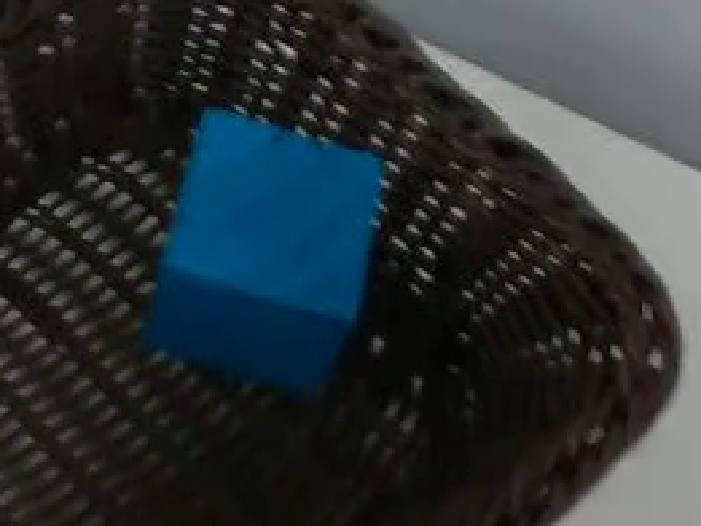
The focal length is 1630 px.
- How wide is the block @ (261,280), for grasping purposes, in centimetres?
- 6.1 cm
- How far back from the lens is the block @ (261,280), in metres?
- 0.496 m
